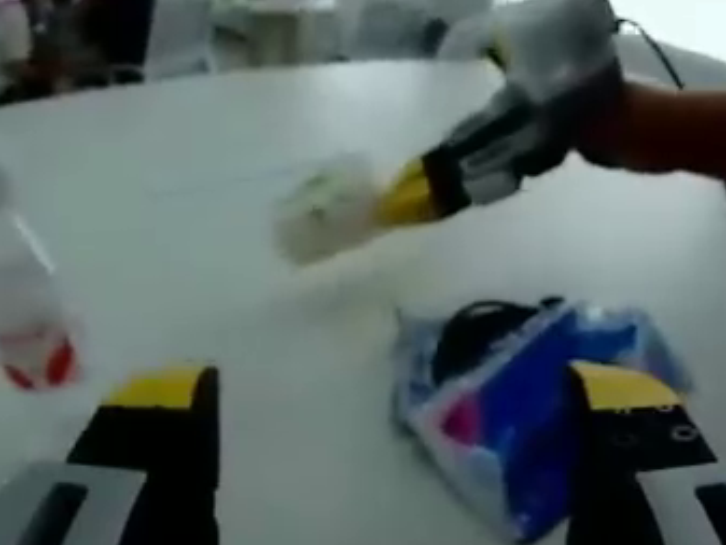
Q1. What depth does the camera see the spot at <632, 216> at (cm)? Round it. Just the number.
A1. 52

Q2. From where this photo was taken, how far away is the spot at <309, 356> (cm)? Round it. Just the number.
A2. 32

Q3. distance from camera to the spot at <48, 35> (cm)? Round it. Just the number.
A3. 198

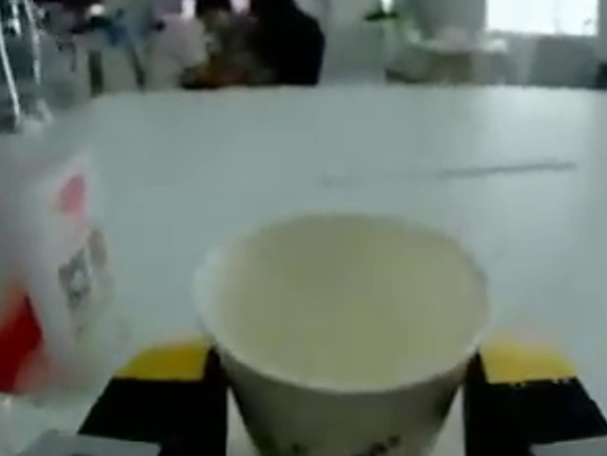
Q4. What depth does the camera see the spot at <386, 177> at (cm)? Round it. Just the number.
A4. 40

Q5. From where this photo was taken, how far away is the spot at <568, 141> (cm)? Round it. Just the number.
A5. 50

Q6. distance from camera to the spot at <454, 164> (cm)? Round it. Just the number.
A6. 43

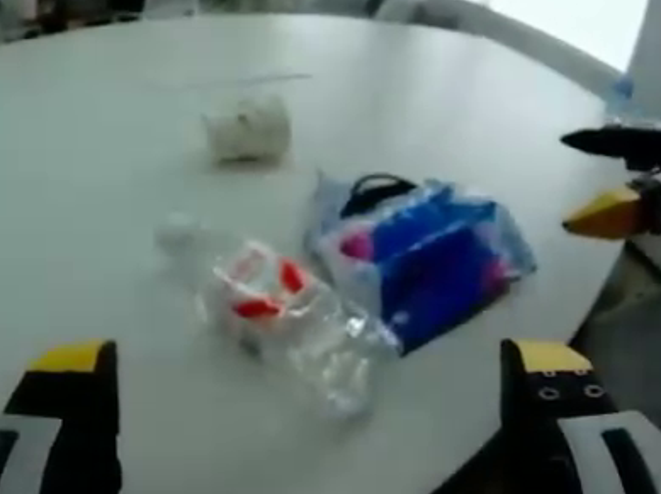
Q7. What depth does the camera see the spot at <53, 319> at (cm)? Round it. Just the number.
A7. 20

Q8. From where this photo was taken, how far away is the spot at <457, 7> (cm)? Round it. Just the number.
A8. 221

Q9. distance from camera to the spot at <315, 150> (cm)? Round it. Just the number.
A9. 42

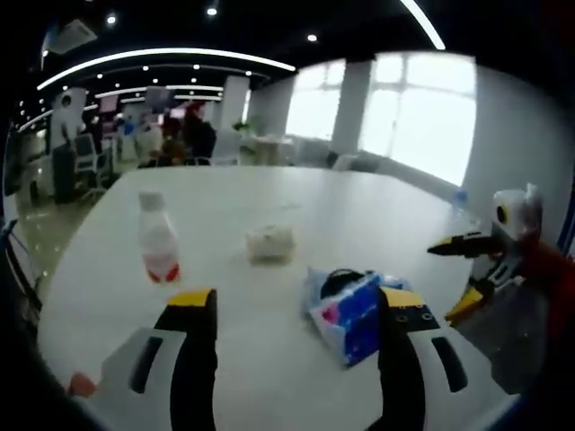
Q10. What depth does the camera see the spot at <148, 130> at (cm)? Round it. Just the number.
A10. 178

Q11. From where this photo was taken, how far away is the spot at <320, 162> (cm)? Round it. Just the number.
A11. 280

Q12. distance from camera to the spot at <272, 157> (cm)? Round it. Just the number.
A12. 339

